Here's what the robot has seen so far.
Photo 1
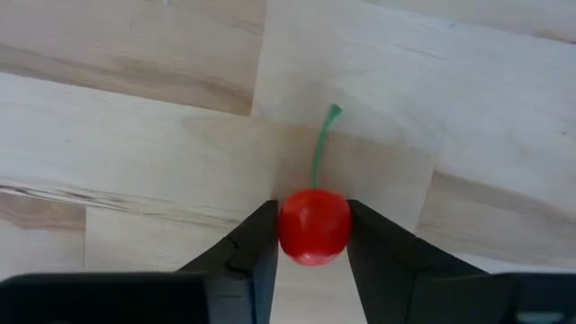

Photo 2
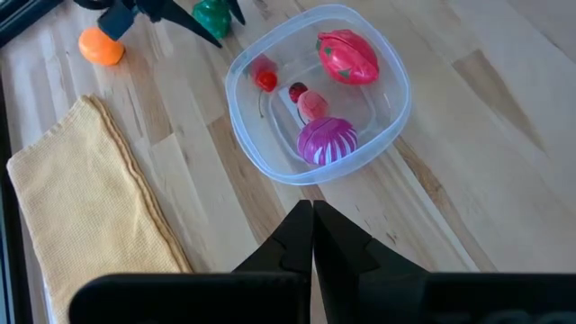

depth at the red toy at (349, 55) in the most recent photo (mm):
271
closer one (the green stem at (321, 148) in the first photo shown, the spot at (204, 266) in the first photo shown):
spot at (204, 266) in the first photo shown
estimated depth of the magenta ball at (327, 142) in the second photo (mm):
263
